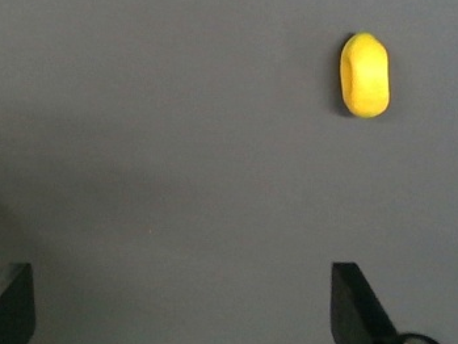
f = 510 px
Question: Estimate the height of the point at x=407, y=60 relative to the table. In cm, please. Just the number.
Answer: 0.0

